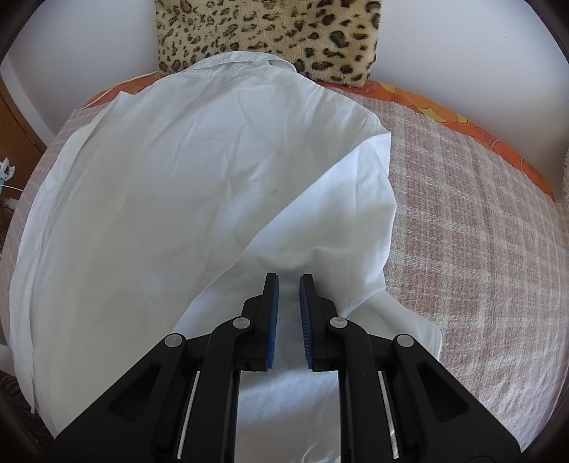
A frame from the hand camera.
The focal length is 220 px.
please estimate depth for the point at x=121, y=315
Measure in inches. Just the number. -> 4.2
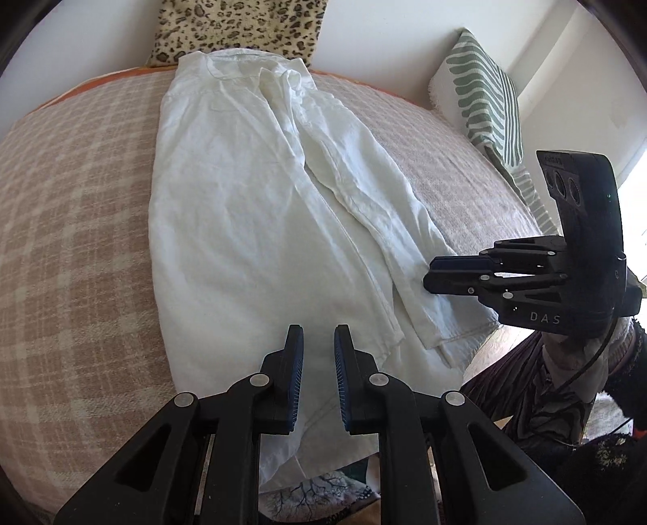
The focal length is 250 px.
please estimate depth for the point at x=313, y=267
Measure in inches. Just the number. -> 5.3
